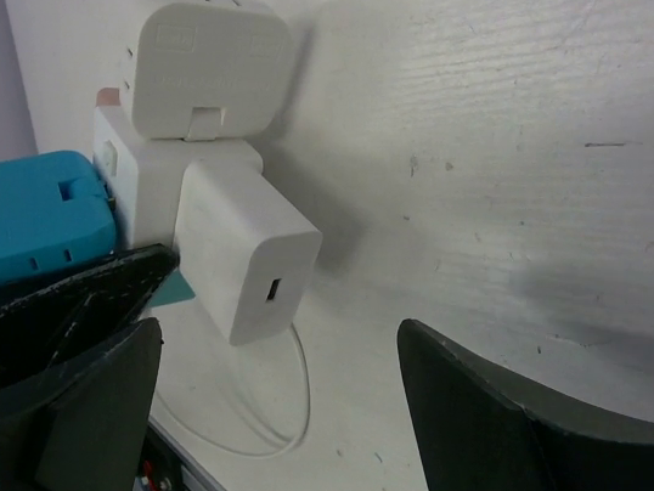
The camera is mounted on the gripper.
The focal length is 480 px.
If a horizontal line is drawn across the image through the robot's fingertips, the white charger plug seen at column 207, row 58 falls above it.
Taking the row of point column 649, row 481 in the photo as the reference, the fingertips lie above it.
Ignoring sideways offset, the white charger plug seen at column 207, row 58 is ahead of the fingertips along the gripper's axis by 9 centimetres.
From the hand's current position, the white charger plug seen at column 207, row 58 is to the left.
